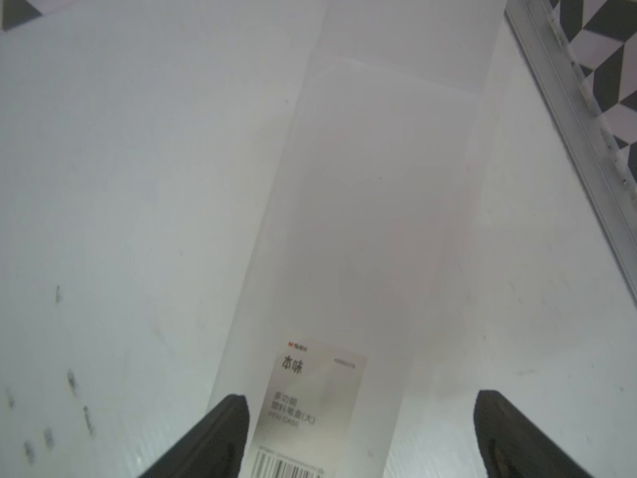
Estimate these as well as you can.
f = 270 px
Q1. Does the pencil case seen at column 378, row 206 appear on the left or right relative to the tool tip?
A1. right

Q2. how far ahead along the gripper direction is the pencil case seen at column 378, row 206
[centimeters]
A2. 6.3

